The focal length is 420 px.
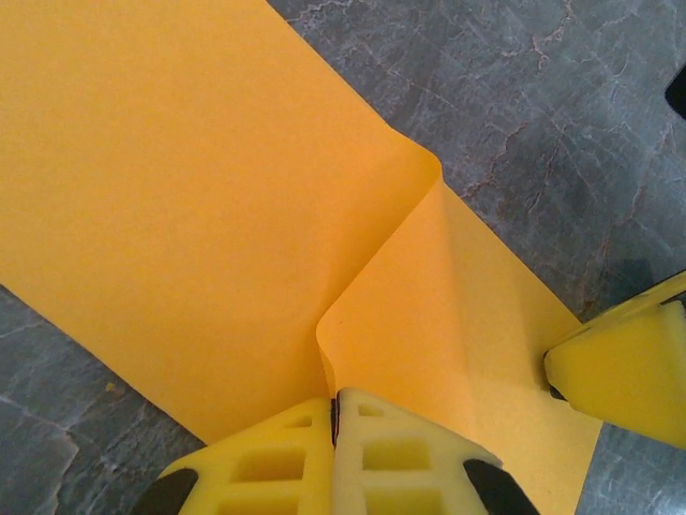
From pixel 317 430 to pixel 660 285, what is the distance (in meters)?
0.123

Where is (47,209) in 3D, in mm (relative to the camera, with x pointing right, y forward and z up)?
(-61, 87, 10)

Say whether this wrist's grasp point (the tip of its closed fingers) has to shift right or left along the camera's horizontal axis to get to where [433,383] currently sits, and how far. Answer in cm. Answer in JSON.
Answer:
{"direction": "right", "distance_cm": 2.4}

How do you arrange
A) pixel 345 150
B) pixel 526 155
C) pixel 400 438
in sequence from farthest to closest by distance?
pixel 526 155, pixel 345 150, pixel 400 438

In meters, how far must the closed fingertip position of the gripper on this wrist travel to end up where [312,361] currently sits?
0.015

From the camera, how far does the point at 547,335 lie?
0.131 m

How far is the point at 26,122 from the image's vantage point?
8.9 cm

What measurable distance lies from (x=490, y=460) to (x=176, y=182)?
85mm

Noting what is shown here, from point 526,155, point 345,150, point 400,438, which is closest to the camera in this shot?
point 400,438

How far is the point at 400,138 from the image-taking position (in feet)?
0.409

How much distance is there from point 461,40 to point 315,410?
12.9 centimetres

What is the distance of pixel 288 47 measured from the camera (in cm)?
11.7

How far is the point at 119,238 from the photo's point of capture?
9.1cm

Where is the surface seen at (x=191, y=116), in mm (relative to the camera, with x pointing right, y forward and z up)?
(-36, 102, 35)

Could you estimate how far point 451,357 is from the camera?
0.116 m

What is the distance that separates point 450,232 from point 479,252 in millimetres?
12

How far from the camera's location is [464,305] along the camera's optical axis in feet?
0.398

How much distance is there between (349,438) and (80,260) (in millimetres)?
66

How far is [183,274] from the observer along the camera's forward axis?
0.311 feet

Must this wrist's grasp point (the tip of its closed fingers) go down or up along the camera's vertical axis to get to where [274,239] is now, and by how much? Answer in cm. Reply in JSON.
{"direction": "up", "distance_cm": 3.9}

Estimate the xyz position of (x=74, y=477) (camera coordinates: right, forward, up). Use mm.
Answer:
(-51, 80, -42)

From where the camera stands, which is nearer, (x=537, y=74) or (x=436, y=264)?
(x=436, y=264)

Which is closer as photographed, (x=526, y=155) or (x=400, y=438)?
(x=400, y=438)

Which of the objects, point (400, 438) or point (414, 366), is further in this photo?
point (414, 366)

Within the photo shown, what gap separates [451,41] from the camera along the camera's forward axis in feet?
0.462

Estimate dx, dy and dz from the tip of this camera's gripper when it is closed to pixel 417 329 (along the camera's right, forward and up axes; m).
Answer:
(0.020, 0.020, 0.015)
